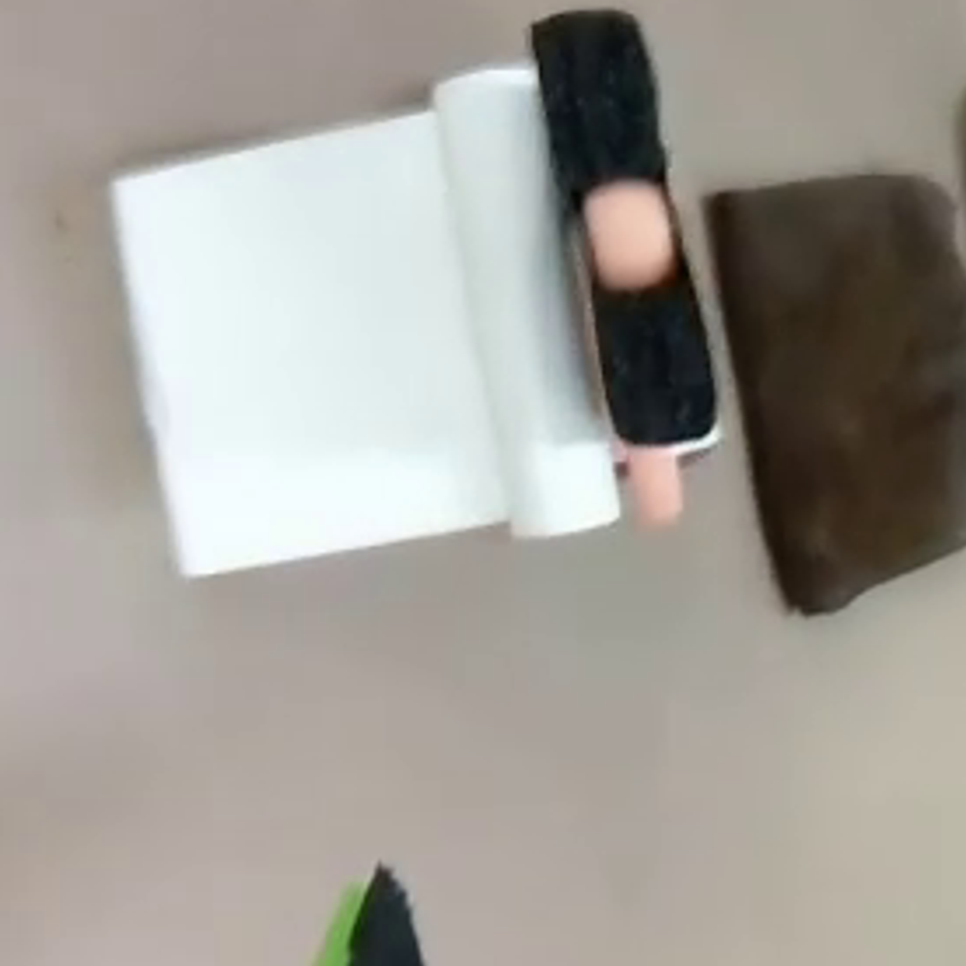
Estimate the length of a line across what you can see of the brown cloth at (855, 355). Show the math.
Real size ~ 16.2 cm
Opposite edges: (829, 180), (890, 578)
Apparent size = sqrt((890 - 829)**2 + (578 - 180)**2) = 403 px
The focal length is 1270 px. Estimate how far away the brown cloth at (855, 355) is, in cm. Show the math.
Distance from the camera = focal length * real size / apparent size = 1270 * 16.2 / 403 = 51.1 cm
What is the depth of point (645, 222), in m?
0.224
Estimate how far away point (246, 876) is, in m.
0.310
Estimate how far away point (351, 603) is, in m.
0.341
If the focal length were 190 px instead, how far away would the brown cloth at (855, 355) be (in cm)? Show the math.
Distance from the camera = focal length * real size / apparent size = 190 * 16.2 / 403 = 7.6 cm
